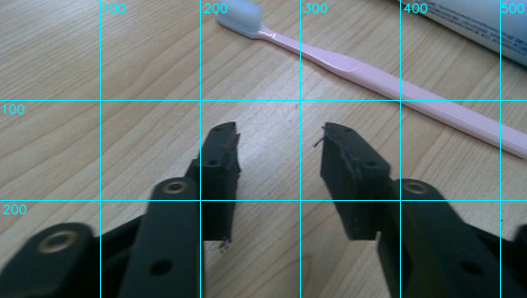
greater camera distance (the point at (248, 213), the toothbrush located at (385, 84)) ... toothbrush located at (385, 84)
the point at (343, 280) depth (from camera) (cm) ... 11.4
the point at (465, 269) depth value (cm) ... 5.1
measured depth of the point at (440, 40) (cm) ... 16.8
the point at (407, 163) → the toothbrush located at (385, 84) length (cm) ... 4.4
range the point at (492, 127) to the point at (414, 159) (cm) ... 4.7
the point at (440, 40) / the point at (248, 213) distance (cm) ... 16.0
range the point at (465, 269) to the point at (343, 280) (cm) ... 7.1
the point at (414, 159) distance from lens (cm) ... 13.7
